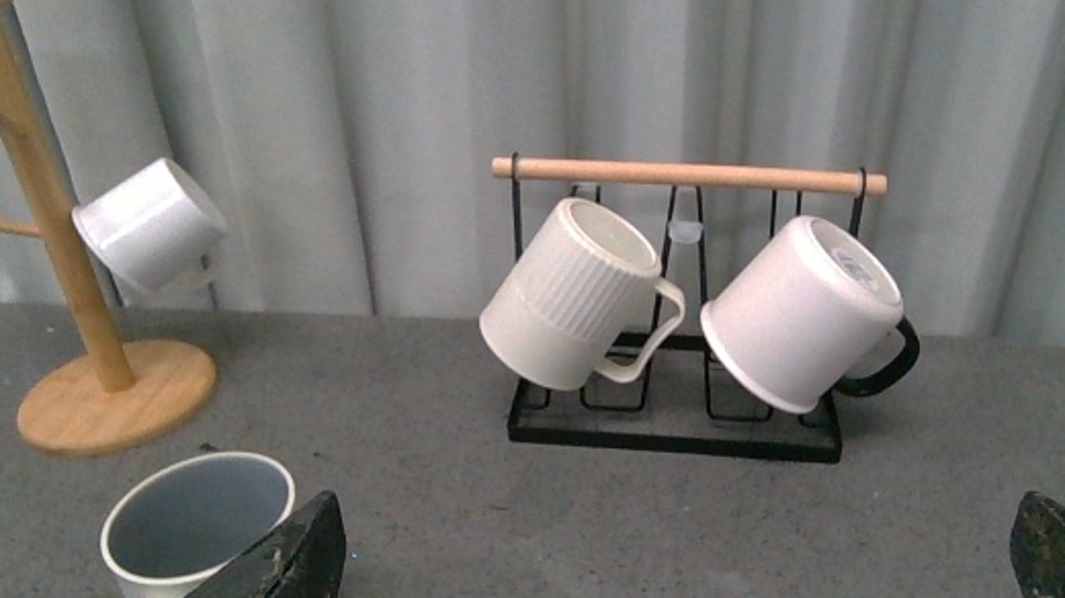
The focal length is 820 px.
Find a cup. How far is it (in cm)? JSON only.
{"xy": [582, 279], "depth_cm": 47.1}
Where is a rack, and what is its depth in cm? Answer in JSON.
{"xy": [687, 404], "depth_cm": 59.3}
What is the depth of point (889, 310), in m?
0.454
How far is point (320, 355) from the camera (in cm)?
64.8
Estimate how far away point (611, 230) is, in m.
0.507
